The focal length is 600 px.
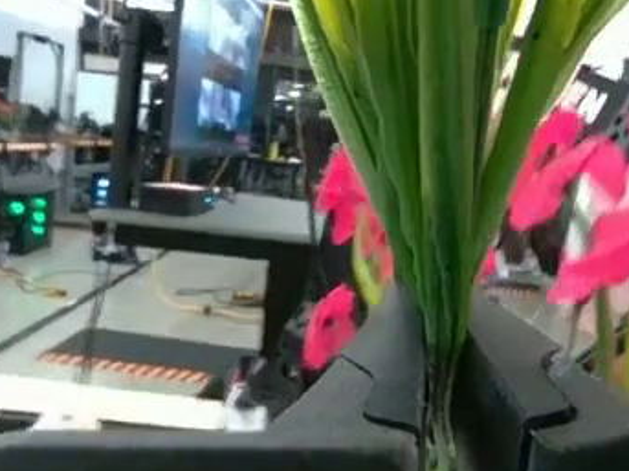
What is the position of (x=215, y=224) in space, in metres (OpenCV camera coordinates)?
(-0.185, -0.022, 1.158)

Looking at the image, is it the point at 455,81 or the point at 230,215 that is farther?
the point at 230,215

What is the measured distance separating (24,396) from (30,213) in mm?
3771

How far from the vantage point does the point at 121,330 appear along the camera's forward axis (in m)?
3.085

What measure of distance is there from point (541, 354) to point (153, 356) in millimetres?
2895

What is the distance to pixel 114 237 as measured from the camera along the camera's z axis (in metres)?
1.151

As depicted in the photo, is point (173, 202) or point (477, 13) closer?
point (477, 13)

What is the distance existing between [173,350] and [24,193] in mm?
1958

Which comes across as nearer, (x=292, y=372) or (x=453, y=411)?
(x=453, y=411)

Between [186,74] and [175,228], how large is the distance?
0.927 feet

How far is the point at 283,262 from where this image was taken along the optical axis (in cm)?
114.2

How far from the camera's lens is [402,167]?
0.083 metres

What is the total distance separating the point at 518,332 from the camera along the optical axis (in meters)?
0.080

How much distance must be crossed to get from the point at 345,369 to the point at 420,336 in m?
0.015

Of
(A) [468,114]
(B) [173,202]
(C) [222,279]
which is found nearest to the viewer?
(A) [468,114]

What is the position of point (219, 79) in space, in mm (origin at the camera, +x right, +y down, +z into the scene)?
(-202, -337, 1298)

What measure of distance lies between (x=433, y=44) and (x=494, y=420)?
47 millimetres

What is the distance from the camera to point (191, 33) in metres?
1.098

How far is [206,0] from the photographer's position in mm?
1149

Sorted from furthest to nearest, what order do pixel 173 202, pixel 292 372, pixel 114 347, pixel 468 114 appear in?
pixel 114 347, pixel 173 202, pixel 292 372, pixel 468 114

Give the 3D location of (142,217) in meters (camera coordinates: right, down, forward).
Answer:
(-0.318, -0.035, 1.147)

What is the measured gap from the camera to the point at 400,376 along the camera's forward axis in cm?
6.9

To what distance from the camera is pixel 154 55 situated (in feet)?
3.828
